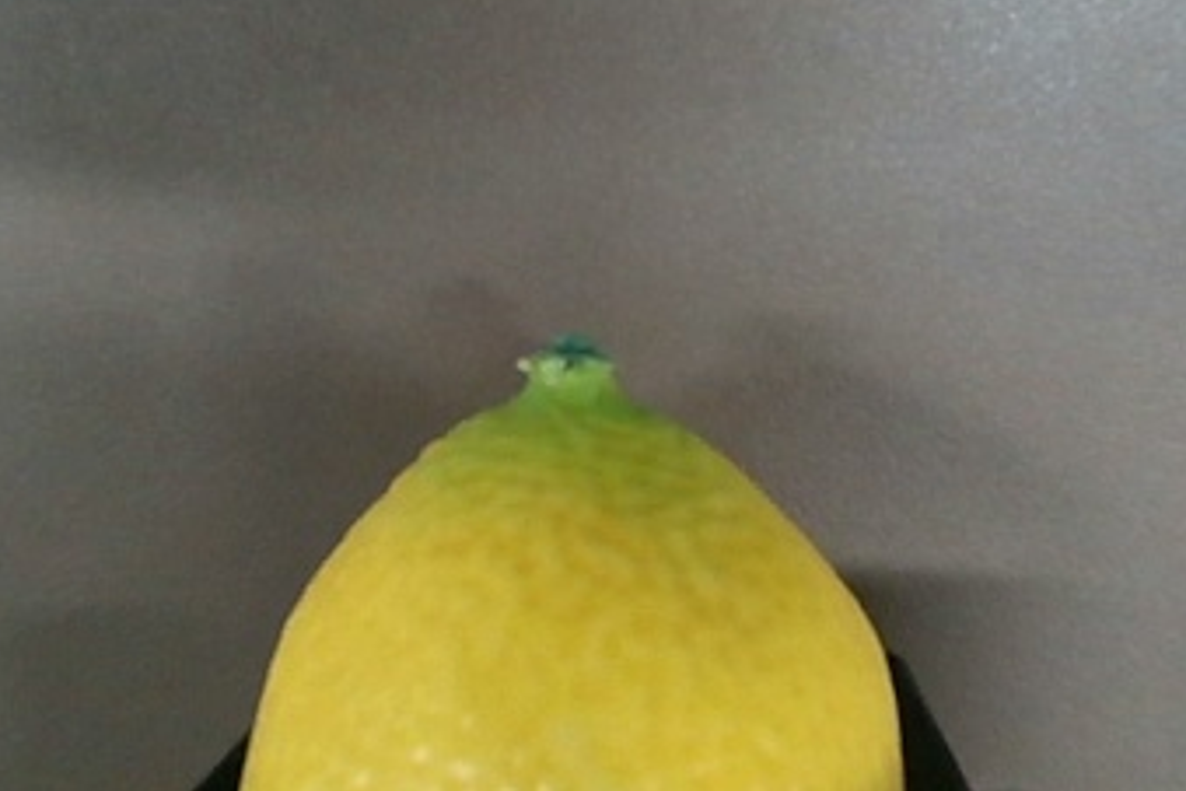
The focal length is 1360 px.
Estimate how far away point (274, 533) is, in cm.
15.7
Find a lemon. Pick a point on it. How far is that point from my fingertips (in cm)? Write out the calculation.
Where the fingertips would meet: pixel (604, 708), depth ≈ 16.4 cm
Lemon: pixel (572, 771), depth ≈ 10.0 cm
Forward = object depth - fingertip depth = 10.0 - 16.4 = -6.4 cm
Right of the fingertips ≈ 0.2 cm
Down from the fingertips ≈ -1.9 cm
Total distance = √(forward² + right² + down²) = √((-6.4)² + 0.2² + (-1.9)²) = 6.7 cm
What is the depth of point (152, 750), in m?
0.162
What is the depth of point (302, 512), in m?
0.156
